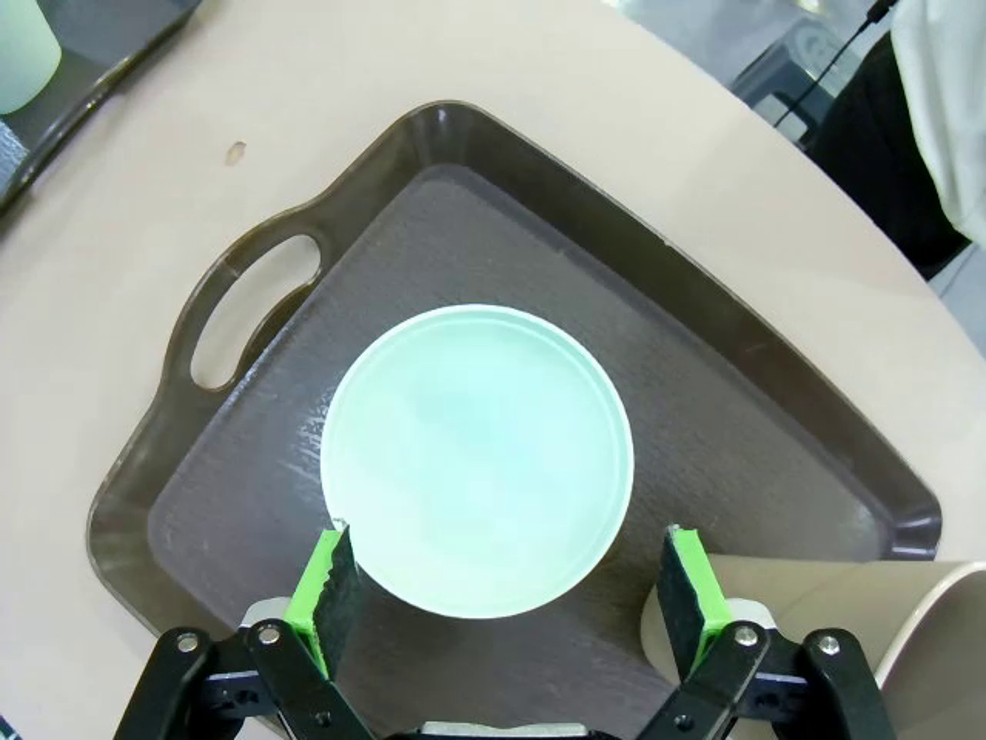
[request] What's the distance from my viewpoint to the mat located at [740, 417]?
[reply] 10 inches.
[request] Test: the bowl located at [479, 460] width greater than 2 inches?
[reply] Yep.
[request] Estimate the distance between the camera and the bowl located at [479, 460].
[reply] 8 inches.
